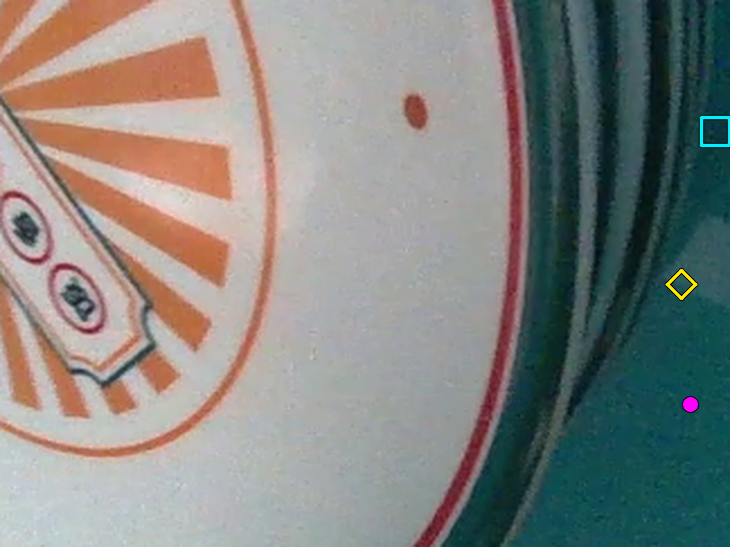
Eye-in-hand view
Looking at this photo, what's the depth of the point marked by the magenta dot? around 14.3 cm
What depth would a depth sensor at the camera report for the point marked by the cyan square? around 12.7 cm
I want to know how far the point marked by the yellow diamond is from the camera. around 13.7 cm
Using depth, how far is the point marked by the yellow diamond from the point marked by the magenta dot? around 2.0 cm
